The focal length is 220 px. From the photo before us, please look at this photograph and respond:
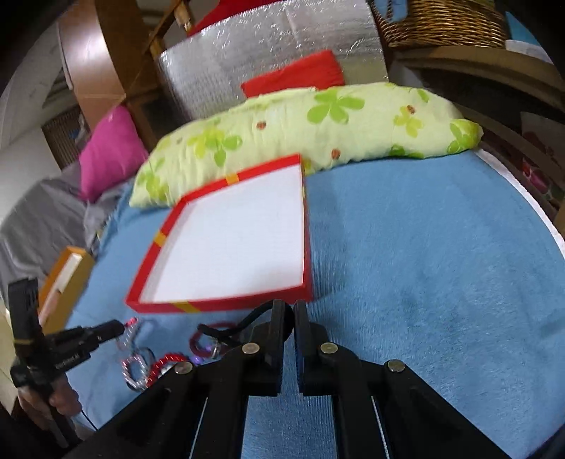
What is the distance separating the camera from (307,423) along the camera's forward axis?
12.6cm

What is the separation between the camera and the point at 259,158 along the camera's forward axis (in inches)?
14.68

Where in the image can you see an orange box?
(64, 282)

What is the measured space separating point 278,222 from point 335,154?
164 mm

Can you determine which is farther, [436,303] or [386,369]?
[436,303]

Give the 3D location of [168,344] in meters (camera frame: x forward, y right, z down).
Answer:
(0.212, -0.139, 0.113)

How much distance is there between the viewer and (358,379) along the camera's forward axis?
5.8cm

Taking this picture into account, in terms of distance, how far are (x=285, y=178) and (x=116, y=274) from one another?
41.5 cm

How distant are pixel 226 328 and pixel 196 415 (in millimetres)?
160

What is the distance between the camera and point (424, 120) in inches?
11.10

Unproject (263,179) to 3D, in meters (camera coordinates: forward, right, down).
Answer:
(0.383, -0.042, -0.127)

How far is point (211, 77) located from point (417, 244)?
1.060 meters

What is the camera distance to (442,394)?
10.4 cm

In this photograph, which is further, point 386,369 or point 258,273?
point 258,273

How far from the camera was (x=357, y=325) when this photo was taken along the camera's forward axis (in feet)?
0.563

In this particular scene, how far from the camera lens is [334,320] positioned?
0.595 feet

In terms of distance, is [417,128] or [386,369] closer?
[386,369]

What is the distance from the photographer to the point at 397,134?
0.965ft
